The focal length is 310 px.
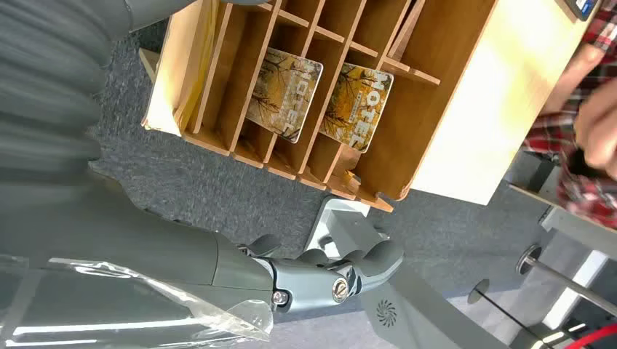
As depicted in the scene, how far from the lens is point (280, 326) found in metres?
1.876
